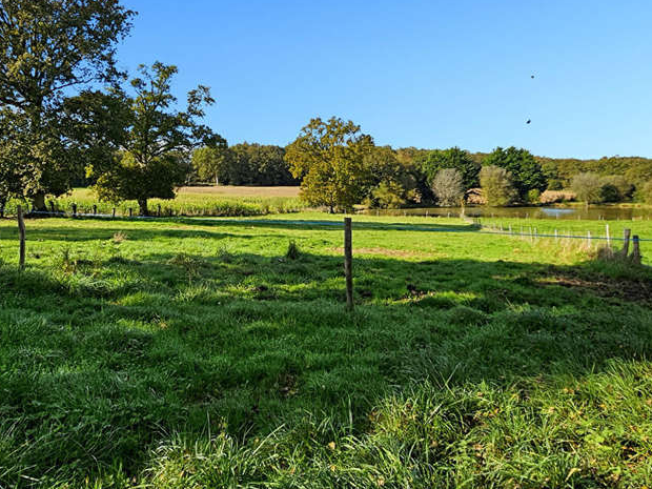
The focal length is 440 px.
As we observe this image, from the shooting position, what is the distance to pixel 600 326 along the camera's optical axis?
6.72 meters

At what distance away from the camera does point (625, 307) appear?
9603 mm

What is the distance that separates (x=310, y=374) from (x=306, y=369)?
0.77 feet

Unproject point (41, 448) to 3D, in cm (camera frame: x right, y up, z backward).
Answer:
(-211, -149, -315)

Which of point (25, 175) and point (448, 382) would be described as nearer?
point (448, 382)

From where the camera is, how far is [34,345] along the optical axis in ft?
16.5

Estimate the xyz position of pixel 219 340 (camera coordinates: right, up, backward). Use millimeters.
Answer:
(-1465, -1238, -5870)

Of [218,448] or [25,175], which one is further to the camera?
[25,175]

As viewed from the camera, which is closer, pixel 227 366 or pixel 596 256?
pixel 227 366

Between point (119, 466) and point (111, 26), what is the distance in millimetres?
29704

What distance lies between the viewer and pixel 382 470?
3.23 meters

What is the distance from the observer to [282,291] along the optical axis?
9.15m

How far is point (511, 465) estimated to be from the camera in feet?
11.3

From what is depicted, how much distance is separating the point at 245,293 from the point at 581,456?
6.08 metres

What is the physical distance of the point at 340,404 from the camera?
422cm

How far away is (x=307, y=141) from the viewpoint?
146 feet

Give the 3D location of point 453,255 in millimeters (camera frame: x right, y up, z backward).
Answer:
(4655, -256, -17980)

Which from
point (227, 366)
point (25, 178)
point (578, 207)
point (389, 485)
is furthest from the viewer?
point (578, 207)

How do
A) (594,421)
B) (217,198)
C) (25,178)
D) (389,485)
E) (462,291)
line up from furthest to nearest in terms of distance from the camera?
1. (217,198)
2. (25,178)
3. (462,291)
4. (594,421)
5. (389,485)

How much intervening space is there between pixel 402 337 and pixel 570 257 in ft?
41.3

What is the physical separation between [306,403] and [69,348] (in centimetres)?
303

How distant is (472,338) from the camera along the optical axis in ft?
19.8

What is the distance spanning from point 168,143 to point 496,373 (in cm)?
3378
